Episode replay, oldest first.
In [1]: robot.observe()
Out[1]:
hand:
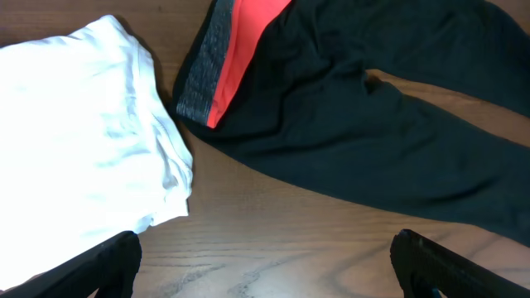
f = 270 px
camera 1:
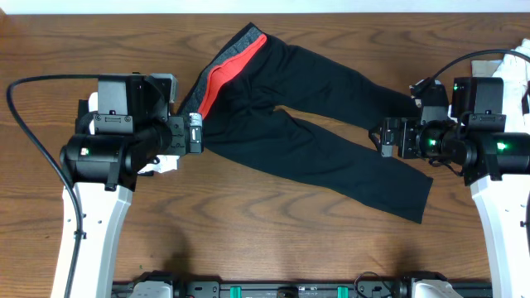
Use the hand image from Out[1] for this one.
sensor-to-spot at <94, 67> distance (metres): 0.277
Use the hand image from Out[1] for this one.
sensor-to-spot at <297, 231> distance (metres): 0.340
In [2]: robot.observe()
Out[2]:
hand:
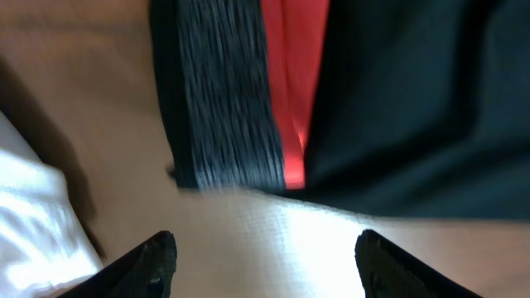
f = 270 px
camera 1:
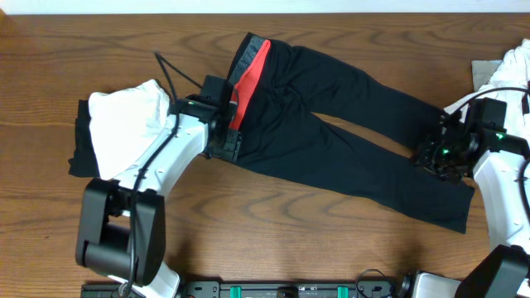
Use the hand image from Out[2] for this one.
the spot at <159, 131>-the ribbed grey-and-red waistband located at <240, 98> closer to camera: ribbed grey-and-red waistband located at <240, 98>
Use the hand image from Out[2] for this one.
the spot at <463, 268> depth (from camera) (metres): 0.163
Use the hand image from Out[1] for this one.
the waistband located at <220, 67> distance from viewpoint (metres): 0.335
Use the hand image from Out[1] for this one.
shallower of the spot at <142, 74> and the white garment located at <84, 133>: white garment located at <84, 133>
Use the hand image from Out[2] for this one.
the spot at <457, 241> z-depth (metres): 0.157
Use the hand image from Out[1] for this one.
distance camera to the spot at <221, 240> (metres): 0.326
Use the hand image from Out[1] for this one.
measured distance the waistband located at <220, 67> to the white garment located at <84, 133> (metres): 0.167
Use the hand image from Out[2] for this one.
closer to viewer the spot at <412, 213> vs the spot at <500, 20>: spot at <500, 20>
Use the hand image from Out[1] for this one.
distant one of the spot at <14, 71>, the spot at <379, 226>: spot at <379, 226>
